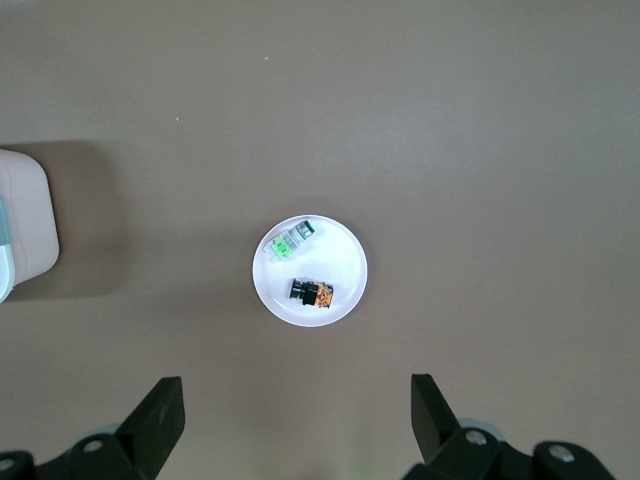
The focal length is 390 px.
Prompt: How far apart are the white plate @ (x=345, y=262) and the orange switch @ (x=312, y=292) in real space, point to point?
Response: approx. 7.4cm

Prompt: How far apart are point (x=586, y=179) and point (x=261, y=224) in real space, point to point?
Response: approx. 52.4cm

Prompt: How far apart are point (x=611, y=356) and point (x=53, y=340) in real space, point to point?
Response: approx. 96.7cm

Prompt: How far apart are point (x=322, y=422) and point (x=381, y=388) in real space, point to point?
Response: approx. 12.3cm

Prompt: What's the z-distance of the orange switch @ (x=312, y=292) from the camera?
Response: approx. 61.4cm

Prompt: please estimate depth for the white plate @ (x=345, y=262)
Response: approx. 63.5cm

